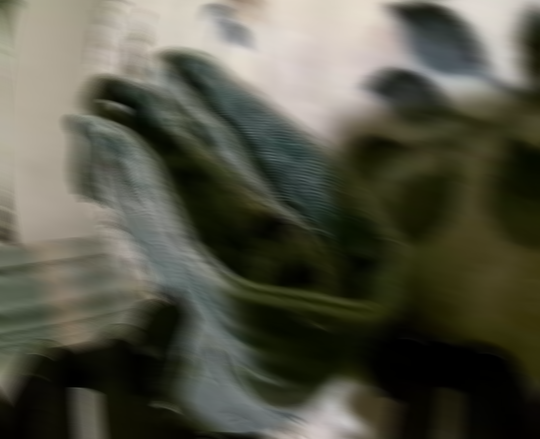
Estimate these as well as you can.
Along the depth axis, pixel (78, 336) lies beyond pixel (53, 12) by forty centimetres.
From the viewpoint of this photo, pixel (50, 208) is one hundred fifteen centimetres away.
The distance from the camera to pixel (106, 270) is one hundred thirty-two centimetres.
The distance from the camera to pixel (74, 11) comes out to ninety-four centimetres.
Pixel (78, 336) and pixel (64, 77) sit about one hundred thirty-nine centimetres from each other.
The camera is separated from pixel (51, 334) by one hundred sixteen centimetres.
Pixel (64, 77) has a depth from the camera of one hundred four centimetres.
